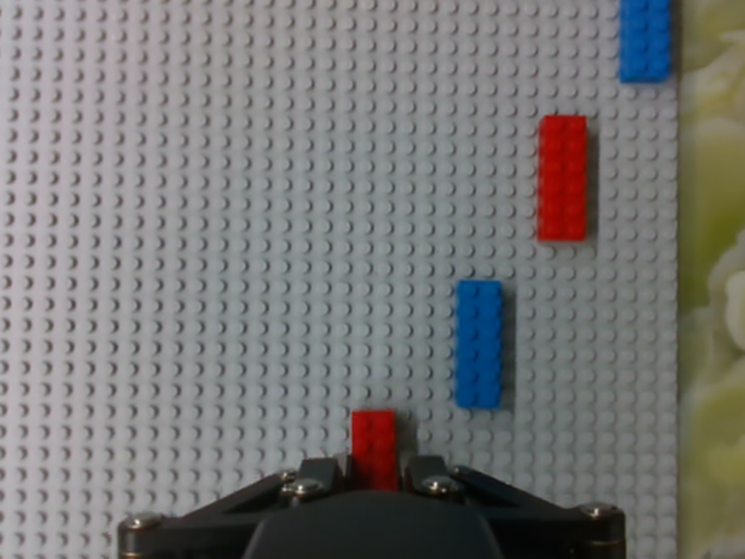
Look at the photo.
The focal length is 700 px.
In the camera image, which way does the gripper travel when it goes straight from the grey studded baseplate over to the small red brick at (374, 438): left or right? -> Right.
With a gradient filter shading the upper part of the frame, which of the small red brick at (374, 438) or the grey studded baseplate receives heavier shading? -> The grey studded baseplate.
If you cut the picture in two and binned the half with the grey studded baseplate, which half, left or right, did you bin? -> Left.
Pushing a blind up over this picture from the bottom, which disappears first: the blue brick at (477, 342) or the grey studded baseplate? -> The blue brick.
